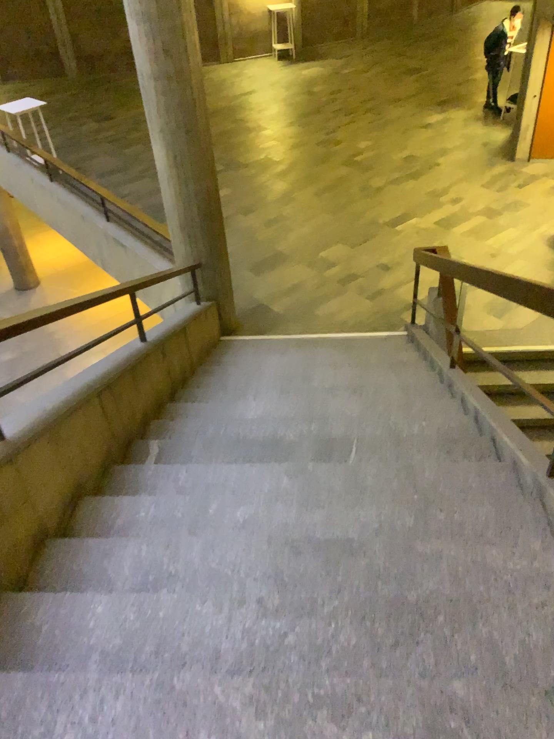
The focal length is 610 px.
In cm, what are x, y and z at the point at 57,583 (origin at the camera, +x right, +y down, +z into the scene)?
(-76, 77, 213)

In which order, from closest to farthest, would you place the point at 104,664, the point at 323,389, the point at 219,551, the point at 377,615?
the point at 104,664
the point at 377,615
the point at 219,551
the point at 323,389

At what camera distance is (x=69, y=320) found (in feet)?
9.77

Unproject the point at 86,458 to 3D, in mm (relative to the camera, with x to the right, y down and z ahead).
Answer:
(-861, 443, 2791)

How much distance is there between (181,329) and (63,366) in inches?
70.7

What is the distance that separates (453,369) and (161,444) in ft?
6.95

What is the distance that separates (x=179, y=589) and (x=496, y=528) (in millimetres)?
1225

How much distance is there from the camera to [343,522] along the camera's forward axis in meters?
2.43

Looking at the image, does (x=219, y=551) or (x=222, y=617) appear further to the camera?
(x=219, y=551)

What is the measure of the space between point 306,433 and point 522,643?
1877 mm

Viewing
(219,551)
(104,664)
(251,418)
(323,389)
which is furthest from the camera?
(323,389)

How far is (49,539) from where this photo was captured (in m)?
2.39

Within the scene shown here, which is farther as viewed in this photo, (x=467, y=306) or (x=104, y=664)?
(x=467, y=306)

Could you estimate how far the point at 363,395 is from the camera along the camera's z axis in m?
4.16

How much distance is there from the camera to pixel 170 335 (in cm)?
442

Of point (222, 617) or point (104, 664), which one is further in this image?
point (222, 617)

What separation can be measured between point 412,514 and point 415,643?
2.57 ft

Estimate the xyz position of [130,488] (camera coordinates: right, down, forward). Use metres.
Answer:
(-0.68, 0.58, 2.84)

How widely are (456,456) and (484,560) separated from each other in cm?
91

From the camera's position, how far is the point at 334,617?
1859 mm

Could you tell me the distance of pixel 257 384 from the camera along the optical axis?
14.9 feet

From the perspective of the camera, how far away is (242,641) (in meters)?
1.76

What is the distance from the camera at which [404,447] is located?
3.19 metres
